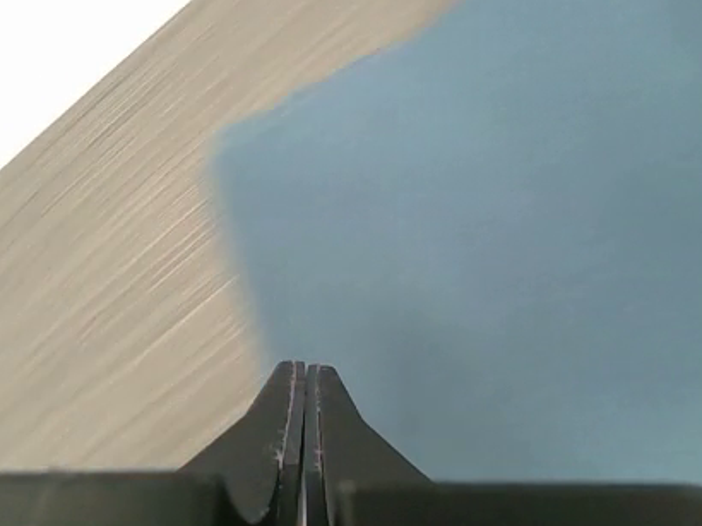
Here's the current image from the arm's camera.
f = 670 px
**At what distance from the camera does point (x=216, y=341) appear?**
409 mm

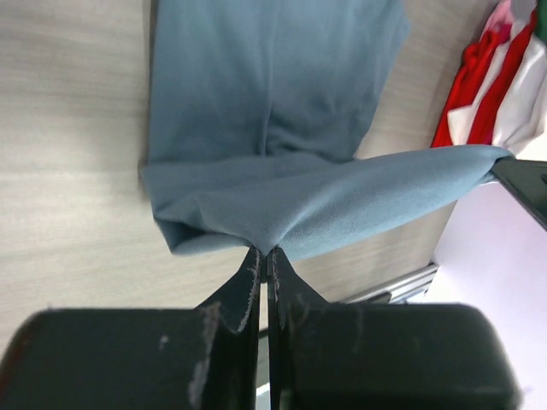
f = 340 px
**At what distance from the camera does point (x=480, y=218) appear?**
722 mm

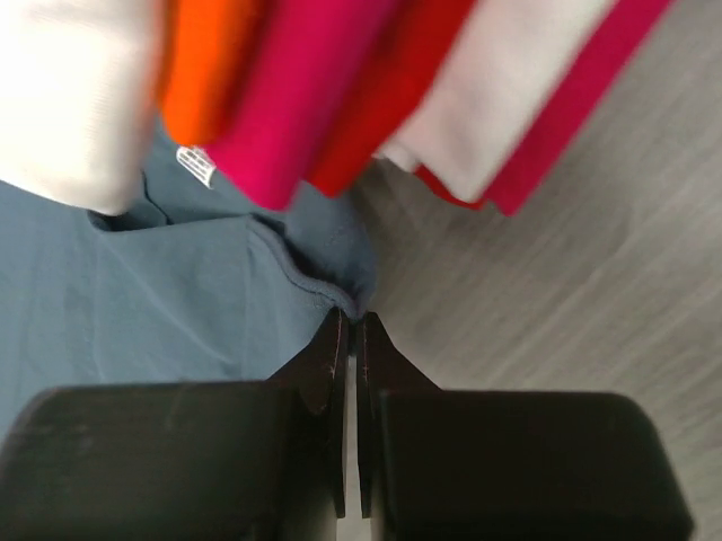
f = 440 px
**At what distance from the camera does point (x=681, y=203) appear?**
137 mm

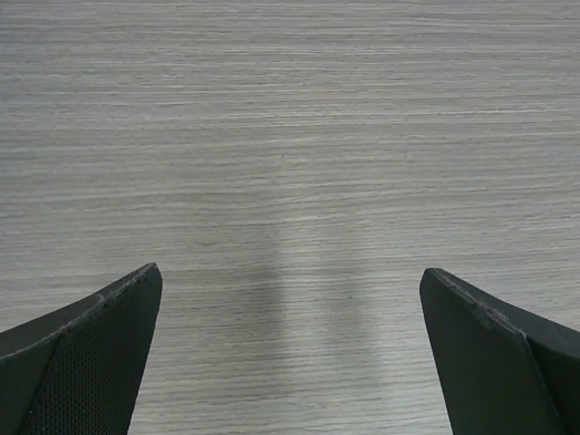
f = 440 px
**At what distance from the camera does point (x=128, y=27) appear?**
287 mm

